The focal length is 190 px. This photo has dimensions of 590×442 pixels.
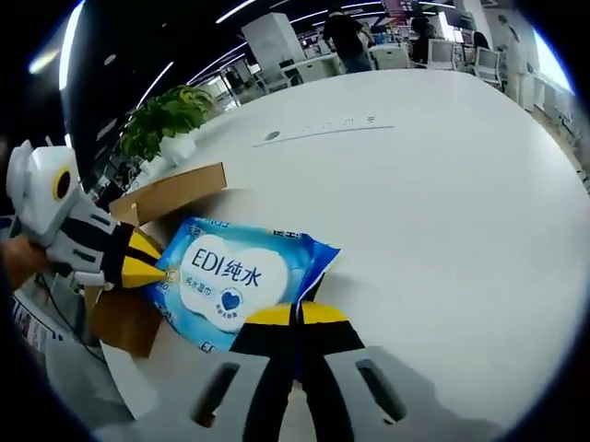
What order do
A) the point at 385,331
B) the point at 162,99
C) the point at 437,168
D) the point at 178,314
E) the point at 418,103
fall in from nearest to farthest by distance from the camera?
the point at 385,331, the point at 178,314, the point at 437,168, the point at 418,103, the point at 162,99

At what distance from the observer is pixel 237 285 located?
0.444 feet

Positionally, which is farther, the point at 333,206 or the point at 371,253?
the point at 333,206

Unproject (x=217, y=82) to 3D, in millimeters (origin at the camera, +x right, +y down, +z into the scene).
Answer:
(-2442, -4221, 4591)

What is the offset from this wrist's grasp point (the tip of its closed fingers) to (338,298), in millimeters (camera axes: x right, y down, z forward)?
(21, 6, 8)

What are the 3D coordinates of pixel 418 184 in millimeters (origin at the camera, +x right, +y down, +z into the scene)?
(129, -35, 172)

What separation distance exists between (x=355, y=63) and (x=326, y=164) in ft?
8.30

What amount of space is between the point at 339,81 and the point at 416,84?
0.31 meters

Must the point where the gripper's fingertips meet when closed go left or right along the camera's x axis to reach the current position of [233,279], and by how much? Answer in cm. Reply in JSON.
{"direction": "left", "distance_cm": 5.9}

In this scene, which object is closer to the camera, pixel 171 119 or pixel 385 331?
pixel 385 331

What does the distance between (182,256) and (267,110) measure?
0.60 metres

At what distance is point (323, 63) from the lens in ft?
7.07

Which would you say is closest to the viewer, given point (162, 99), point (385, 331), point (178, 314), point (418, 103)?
point (385, 331)

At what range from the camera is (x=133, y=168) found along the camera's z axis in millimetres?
3982

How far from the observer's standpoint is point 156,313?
0.17 m

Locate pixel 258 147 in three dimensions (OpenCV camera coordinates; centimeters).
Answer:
(-7.7, -14.7, 38.3)

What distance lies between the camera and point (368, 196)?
189 millimetres

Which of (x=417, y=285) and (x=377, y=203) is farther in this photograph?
(x=377, y=203)

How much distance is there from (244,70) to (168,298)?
20.524ft

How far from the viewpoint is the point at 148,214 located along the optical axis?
0.17 m

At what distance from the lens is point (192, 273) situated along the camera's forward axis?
151 millimetres

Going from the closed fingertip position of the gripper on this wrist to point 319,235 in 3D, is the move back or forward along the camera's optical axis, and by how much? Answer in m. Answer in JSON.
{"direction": "forward", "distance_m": 0.054}

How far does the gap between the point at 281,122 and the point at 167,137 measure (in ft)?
1.40

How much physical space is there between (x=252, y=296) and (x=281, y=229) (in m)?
0.09

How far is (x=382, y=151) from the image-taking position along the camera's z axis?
0.23 meters

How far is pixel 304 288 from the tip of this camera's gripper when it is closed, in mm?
18

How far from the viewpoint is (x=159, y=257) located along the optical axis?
0.526 feet
